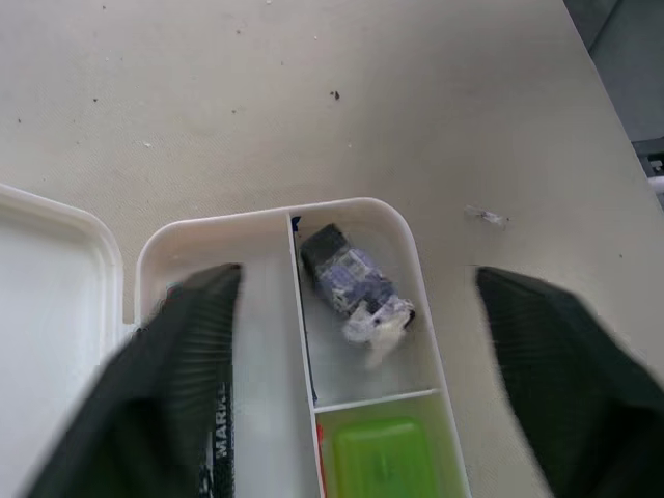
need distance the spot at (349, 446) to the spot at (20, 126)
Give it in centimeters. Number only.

21.0

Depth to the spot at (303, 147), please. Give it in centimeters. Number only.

19.3

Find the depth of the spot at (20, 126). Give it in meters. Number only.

0.196

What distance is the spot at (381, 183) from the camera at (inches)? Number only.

7.3

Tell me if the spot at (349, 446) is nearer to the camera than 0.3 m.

yes

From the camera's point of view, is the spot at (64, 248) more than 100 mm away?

yes

